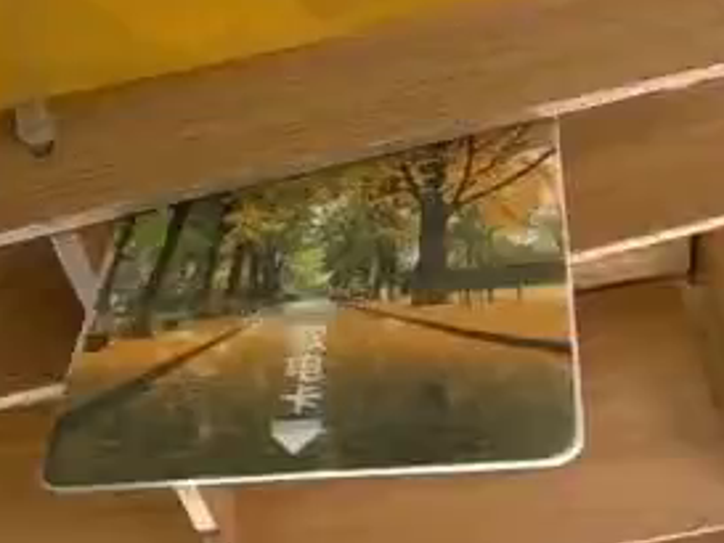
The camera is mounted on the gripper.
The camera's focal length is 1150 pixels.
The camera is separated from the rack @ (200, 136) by 14.0 centimeters.
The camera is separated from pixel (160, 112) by 14.2 centimeters.
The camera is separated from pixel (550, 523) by 21.5 centimeters.
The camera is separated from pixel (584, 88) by 13.6 centimeters.
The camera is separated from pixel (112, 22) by 14.5 centimeters.
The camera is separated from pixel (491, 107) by 13.7 centimeters.
